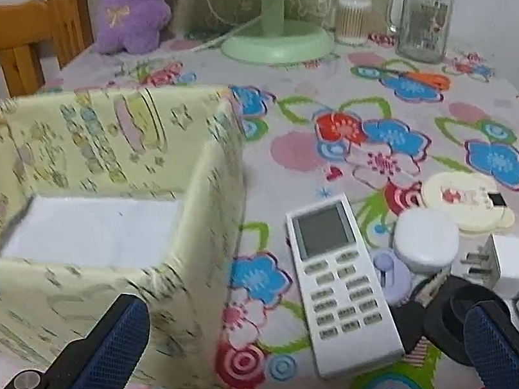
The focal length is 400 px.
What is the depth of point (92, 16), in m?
0.617
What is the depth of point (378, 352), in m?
0.179
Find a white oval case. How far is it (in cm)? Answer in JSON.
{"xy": [425, 243], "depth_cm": 25.0}
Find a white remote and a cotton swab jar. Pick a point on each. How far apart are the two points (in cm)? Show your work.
White remote: pixel (340, 291), depth ≈ 20.9 cm
Cotton swab jar: pixel (354, 18), depth ≈ 58.3 cm
Gap in the image plane ≈ 32.9 cm
Depth gap = 58.3 - 20.9 = 37.4 cm
Total distance = sqrt(gap in the image plane^2 + depth gap^2) = sqrt(32.9^2 + 37.4^2) = 49.8 cm
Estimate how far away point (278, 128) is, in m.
0.388
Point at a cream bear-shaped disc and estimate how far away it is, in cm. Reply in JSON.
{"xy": [467, 201], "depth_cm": 29.6}
